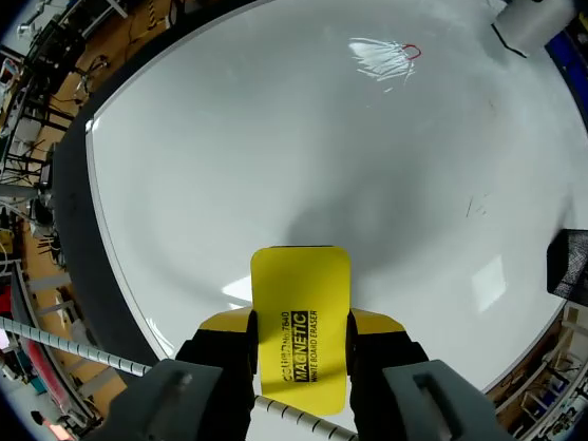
From the lens, the yellow eraser at [299, 321] is about 9.4 centimeters away.
The estimated distance from the yellow eraser at [299, 321] to point [132, 172] is 21.0 centimeters.
The z-distance from the camera to point [132, 172] is 18.0 centimeters.
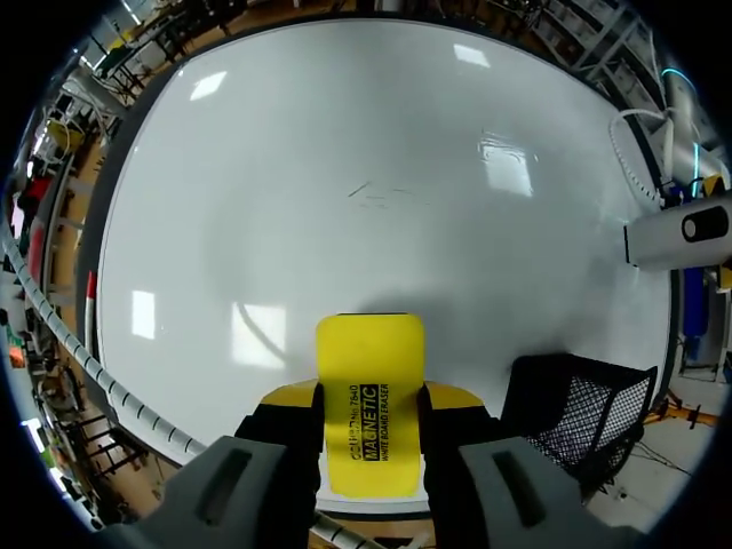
From the lens, the whiteboard at [344, 150] is about 16.7 centimeters away.
The estimated distance from the whiteboard at [344, 150] to the faint grey scuff at [378, 195] is 4.8 centimeters.
The z-distance from the camera to the eraser at [368, 379] is 9.4 centimeters.
